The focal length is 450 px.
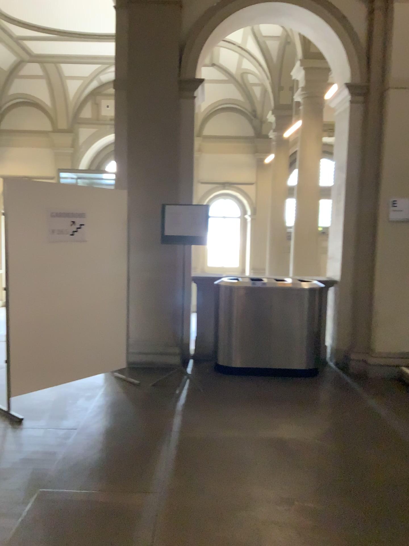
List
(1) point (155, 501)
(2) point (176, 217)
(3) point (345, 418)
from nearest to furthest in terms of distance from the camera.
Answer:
(1) point (155, 501), (3) point (345, 418), (2) point (176, 217)

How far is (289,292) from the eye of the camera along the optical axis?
4.88m

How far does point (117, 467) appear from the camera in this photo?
2.97m

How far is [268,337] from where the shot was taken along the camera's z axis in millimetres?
4902

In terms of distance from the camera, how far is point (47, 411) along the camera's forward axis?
380 cm

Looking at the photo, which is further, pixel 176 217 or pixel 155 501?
pixel 176 217

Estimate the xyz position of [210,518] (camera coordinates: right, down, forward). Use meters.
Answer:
(0.03, 1.34, 2.47)

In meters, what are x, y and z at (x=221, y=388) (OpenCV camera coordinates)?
(0.16, 1.15, 4.48)

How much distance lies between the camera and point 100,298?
4410mm

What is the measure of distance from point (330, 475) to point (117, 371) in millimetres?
2513

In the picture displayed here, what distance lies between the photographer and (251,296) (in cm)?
486

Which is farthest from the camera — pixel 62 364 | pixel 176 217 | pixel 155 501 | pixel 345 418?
pixel 176 217

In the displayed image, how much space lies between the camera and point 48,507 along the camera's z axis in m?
2.52

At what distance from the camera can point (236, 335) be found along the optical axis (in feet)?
16.0

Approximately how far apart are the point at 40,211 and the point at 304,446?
2.83 m

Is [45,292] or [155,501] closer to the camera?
[155,501]

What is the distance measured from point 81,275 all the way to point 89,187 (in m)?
0.82

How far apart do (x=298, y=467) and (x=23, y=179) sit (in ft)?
10.0

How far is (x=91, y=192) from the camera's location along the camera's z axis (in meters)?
4.26

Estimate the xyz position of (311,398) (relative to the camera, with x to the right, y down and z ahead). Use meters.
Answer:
(0.99, 1.19, 4.26)

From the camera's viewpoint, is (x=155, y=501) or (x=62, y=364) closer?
(x=155, y=501)

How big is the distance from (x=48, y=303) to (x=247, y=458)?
2.12 metres

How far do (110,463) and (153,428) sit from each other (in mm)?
567
